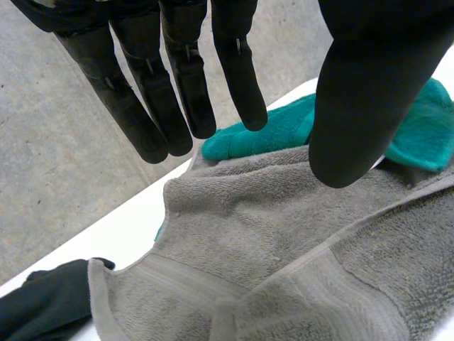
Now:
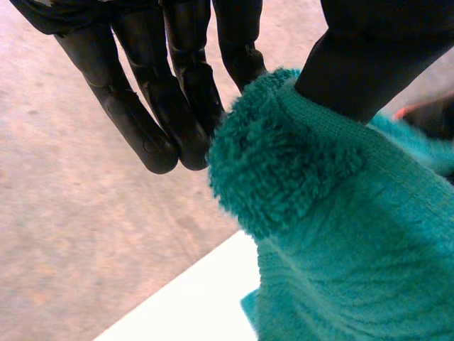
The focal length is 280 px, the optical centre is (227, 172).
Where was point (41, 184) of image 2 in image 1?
out of view
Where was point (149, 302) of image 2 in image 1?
[95, 223]
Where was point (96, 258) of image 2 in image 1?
[28, 174]
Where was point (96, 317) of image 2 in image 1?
[34, 239]
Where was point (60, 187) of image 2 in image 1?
out of view
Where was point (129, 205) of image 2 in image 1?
[65, 117]
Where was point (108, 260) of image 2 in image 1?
[44, 177]
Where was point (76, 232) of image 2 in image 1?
[0, 143]
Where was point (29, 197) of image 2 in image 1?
out of view
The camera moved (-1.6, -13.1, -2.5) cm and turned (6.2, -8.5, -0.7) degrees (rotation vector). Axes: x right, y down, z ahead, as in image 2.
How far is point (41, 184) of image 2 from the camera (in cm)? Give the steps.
Match in image 1: out of view, so can't triangulate
Estimated depth ≈ 57.3 cm
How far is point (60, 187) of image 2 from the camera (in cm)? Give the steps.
Match in image 1: out of view, so can't triangulate
Estimated depth ≈ 58.7 cm
